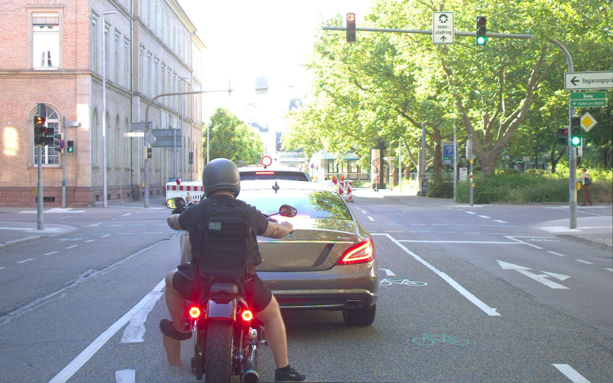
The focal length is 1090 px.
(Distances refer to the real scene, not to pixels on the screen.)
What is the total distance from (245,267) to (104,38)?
45.0 metres

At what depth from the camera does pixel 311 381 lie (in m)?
7.75

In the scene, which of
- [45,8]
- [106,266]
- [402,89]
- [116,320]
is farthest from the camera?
[402,89]

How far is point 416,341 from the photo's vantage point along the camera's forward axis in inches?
391

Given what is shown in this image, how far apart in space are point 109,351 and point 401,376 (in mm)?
2690

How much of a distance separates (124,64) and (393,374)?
1915 inches

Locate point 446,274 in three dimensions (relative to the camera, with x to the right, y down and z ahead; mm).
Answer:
(2131, 1302, 16458)

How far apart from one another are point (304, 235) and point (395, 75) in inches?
2380

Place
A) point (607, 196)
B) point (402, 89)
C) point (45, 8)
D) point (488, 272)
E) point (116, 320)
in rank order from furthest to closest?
point (402, 89) > point (607, 196) > point (45, 8) > point (488, 272) > point (116, 320)

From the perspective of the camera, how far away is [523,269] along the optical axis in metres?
17.9

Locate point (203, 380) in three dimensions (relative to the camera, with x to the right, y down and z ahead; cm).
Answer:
(-63, 119, 678)

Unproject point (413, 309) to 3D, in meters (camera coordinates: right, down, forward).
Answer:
(1.23, 1.36, 12.31)

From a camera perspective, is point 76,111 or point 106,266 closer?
point 106,266

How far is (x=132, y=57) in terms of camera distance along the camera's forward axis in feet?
189

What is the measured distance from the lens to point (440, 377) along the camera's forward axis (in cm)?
826

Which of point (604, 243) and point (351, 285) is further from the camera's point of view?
point (604, 243)

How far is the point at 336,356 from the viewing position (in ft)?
30.2

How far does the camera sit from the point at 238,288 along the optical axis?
278 inches

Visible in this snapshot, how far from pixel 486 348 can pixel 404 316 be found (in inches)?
85.0

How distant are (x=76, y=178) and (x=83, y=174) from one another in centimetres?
35

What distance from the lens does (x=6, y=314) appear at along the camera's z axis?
12326mm

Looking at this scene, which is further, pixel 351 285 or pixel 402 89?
pixel 402 89

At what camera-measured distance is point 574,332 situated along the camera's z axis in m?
10.5
